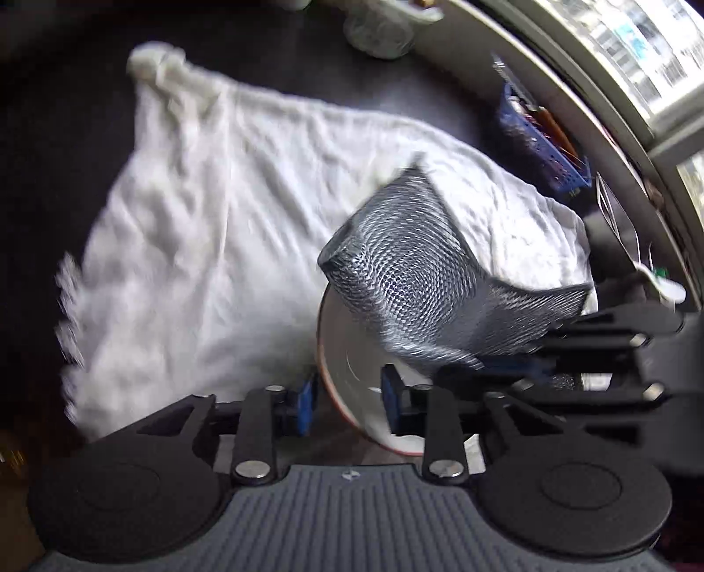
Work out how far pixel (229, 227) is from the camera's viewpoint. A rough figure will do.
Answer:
~19cm
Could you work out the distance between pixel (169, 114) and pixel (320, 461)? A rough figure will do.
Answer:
~26cm
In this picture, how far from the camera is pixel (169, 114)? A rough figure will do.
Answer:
~19cm
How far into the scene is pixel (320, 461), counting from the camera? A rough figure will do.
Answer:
~17cm
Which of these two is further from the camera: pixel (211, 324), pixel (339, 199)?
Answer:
pixel (339, 199)
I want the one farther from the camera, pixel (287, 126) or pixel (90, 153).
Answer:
pixel (287, 126)
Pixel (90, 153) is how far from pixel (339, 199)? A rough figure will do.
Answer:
~19cm
